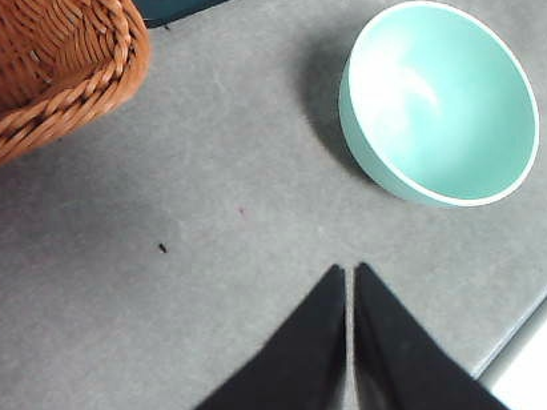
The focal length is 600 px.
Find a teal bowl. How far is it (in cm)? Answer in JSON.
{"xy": [439, 101], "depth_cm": 39.5}
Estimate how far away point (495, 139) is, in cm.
36.4
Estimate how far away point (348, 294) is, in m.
0.30
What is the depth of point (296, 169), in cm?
33.9
